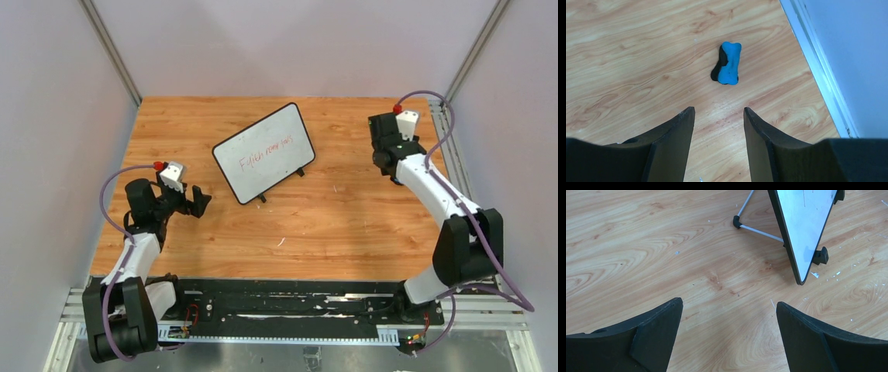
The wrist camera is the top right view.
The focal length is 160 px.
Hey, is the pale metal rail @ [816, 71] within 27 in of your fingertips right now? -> Yes
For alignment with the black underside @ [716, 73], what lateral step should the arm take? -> The lateral move that lines the hand up with the black underside @ [716, 73] is 0.4 in left.
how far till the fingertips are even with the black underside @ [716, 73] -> Measured along the approach axis, the fingertips are short of the black underside @ [716, 73] by 5.0 in.
